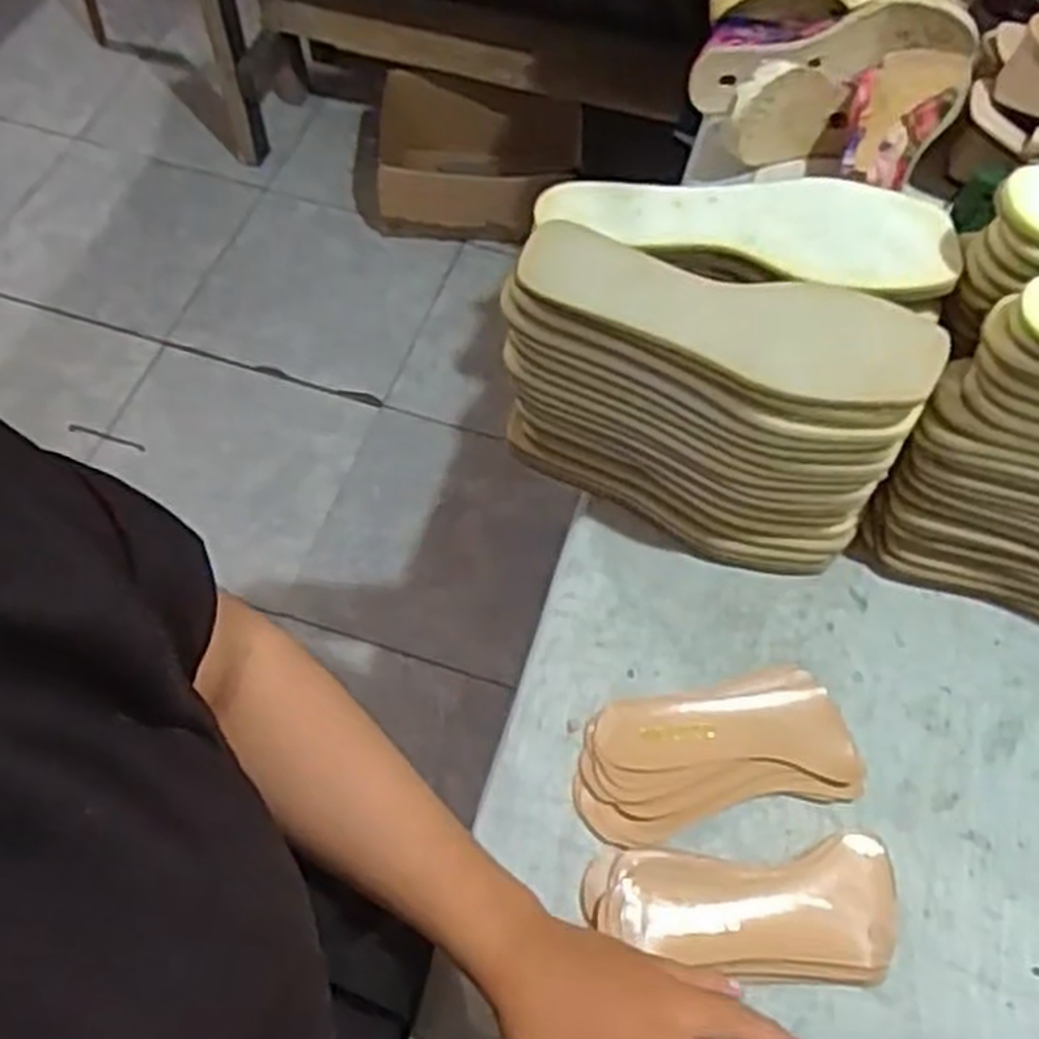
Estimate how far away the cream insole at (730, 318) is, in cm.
56.7
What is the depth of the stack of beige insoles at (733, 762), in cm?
61.9
